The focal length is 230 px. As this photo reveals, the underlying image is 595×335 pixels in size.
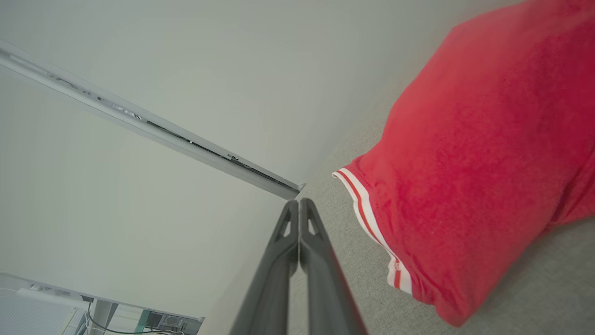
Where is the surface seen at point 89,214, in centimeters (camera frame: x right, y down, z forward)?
(-62.9, 14.2, 67.7)

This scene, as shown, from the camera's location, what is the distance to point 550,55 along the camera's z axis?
0.119m

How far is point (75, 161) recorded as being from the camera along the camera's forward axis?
0.587 meters

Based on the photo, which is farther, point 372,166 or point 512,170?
point 372,166

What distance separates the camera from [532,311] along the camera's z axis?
116 millimetres

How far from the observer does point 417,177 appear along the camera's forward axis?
15.3 cm

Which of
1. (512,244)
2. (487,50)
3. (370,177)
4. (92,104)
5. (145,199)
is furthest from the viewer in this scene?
(145,199)

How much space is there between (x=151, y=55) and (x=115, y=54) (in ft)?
0.242

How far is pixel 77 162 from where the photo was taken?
58.9cm

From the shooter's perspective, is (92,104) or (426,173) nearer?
(426,173)

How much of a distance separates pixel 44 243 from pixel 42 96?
55.1cm

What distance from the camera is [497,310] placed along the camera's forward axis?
129 mm

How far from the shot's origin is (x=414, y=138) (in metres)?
0.169

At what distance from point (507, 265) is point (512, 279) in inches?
0.90

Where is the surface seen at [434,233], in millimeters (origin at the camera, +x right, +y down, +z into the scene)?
(82, 39, 136)

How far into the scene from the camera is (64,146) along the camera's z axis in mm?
562

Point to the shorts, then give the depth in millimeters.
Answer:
(474, 163), 132 millimeters
